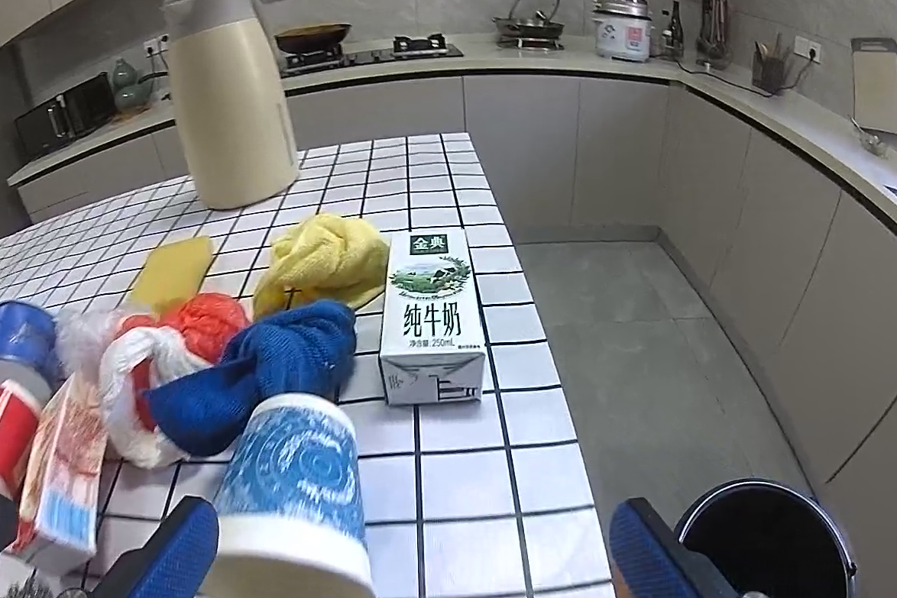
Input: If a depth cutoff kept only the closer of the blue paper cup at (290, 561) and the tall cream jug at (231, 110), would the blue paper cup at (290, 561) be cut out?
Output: no
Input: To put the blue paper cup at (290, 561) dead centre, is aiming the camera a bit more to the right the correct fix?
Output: no
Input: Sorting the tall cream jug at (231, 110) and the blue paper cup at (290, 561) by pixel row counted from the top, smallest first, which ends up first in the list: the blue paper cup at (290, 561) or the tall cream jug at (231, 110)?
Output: the tall cream jug
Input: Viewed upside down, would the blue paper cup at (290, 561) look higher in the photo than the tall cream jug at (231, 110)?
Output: yes
